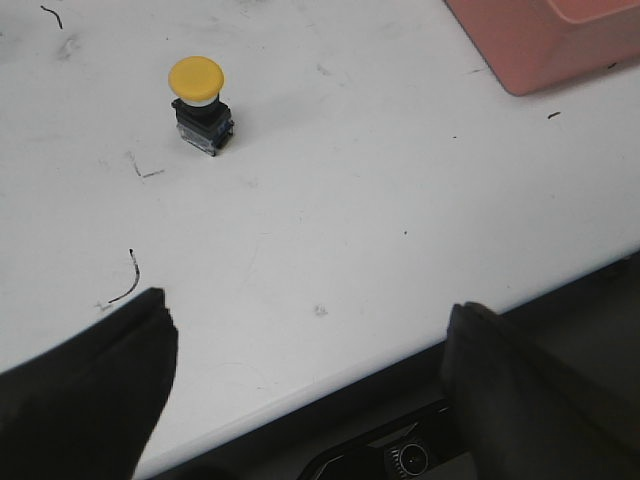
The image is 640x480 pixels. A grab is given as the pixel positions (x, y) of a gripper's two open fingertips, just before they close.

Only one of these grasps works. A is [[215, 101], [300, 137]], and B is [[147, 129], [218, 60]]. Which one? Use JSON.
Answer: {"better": "B", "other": "finger_hits_object"}

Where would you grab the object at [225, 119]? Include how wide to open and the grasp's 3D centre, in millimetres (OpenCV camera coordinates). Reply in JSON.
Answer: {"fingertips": [[160, 108], [241, 96]], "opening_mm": 60, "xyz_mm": [-89, -86, 369]}

